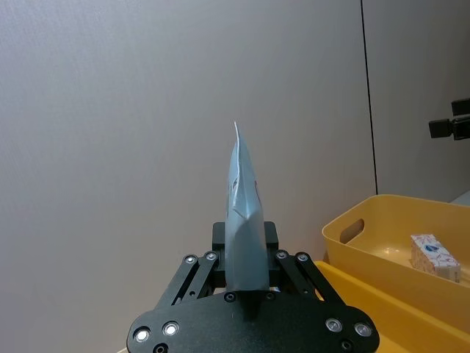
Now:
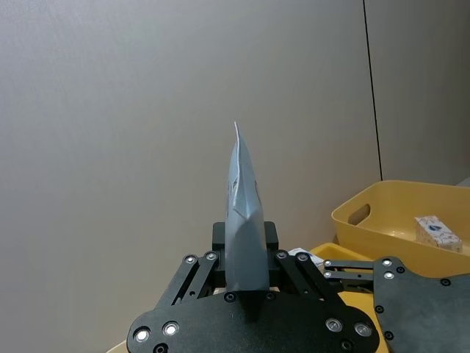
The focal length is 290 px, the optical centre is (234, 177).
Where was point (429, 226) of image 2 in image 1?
[426, 246]
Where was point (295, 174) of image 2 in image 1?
[283, 187]
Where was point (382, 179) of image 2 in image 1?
[377, 193]
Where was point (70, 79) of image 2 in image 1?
[29, 79]
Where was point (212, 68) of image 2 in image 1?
[193, 71]
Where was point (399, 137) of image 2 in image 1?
[397, 148]
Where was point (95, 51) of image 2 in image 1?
[59, 49]
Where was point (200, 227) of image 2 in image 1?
[176, 243]
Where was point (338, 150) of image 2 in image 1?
[330, 161]
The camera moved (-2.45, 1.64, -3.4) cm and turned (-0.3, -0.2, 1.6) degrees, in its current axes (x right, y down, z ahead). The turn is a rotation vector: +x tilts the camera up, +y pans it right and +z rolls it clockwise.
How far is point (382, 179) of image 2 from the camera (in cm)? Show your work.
Same point in image 1: (377, 193)
Lens distortion: small
Without the rotation = (377, 193) rotated by (0.3, 0.2, -1.6) degrees = (379, 187)
Shift in y = 187 - 179 = 8 px, too small to triangulate
Depth ≈ 62.3 cm
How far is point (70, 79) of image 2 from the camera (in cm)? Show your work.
Same point in image 1: (29, 79)
Lens distortion: small
Without the rotation = (29, 79) rotated by (0.3, 0.2, -1.6) degrees = (27, 83)
Shift in x = 27 - 70 = -43 px
Pixels from centre = 27 - 234 = -207 px
Depth = (focal length · move right - pixels from centre · move ahead) / shift = (290 · (-2.45) - (-207) · (-3.4)) / (-43) = (-710.5 - 703.8) / (-43) = -1414.3 / (-43) = 32.9 cm
